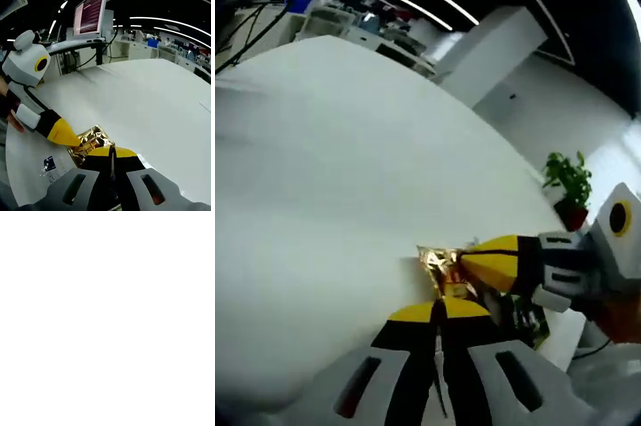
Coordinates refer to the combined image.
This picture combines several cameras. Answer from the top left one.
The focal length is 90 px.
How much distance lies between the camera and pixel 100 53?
1.509 feet

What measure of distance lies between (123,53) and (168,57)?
84.72 inches

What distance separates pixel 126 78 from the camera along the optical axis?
1.023 ft

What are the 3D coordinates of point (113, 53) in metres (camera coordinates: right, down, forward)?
(0.268, -1.932, 3.061)

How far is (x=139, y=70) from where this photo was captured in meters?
0.39

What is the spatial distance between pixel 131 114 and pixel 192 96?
29.0 centimetres

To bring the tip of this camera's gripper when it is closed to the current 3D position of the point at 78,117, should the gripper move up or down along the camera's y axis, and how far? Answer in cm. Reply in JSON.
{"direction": "up", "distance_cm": 3.2}

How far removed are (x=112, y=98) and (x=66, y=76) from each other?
23.1cm

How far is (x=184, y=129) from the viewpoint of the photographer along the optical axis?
145 mm

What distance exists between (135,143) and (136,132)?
0.02 meters

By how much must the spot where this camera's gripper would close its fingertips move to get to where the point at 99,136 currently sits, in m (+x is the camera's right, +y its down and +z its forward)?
(-0.032, -0.006, 0.017)

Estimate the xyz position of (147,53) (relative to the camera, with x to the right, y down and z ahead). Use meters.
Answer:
(1.037, -1.332, 1.893)

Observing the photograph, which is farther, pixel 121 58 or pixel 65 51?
pixel 121 58

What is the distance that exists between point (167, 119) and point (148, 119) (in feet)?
0.15

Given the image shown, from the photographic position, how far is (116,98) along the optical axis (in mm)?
227

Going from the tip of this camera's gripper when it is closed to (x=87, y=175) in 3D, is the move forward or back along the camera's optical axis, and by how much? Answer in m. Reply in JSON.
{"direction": "back", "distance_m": 0.075}

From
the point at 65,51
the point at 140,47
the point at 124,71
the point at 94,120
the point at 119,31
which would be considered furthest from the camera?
the point at 119,31

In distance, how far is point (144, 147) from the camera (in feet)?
0.43

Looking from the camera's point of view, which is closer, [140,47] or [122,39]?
[140,47]

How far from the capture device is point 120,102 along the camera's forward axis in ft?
0.71

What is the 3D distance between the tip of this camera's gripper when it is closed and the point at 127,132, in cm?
3.3

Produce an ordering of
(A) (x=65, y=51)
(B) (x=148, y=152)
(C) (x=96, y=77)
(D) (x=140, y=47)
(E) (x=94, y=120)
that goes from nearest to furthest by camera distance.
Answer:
(B) (x=148, y=152) < (E) (x=94, y=120) < (A) (x=65, y=51) < (C) (x=96, y=77) < (D) (x=140, y=47)

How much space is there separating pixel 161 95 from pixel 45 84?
1.341 feet

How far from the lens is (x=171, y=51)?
1179mm

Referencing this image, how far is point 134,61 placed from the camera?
0.51m

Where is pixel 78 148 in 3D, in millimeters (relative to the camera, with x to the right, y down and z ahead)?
(-42, 65, 128)

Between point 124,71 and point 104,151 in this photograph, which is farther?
point 124,71
